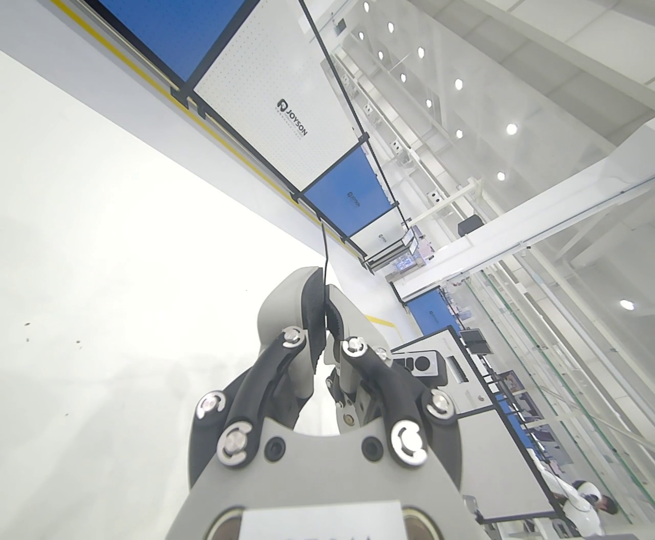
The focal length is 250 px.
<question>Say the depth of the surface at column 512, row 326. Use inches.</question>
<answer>194.5</answer>
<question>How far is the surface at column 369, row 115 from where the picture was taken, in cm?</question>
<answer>588.3</answer>
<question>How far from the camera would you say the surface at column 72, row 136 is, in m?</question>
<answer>0.244</answer>
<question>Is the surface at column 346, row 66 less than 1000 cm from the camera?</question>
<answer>Yes</answer>
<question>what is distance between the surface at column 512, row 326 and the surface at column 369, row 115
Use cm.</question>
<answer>610.6</answer>
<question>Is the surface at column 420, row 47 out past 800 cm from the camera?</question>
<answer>No</answer>
